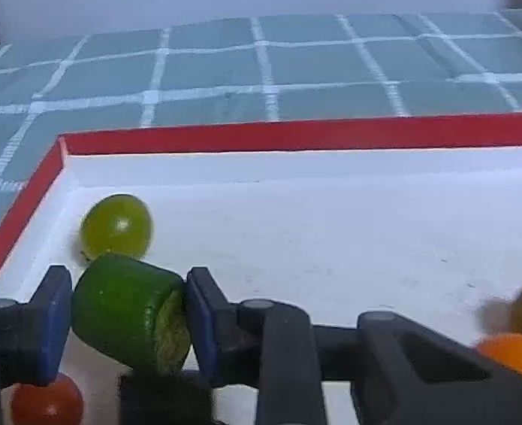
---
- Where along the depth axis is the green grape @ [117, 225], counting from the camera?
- 0.235 meters
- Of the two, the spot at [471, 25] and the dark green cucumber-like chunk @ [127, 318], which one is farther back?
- the spot at [471, 25]
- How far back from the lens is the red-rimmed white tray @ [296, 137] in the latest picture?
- 0.296 meters
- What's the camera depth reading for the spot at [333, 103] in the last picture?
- 0.383 meters
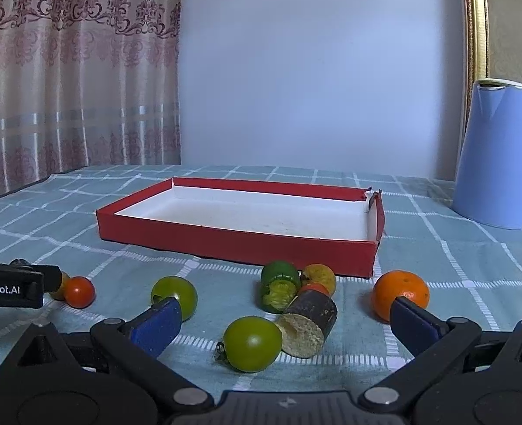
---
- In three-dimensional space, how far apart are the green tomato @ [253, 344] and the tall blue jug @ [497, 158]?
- 0.436 meters
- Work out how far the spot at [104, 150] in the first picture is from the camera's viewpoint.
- 0.298 meters
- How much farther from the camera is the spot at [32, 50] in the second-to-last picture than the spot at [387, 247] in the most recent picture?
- 0.172 meters
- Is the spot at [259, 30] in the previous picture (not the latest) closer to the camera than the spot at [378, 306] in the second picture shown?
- no
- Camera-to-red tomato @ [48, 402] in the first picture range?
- 0.163 meters
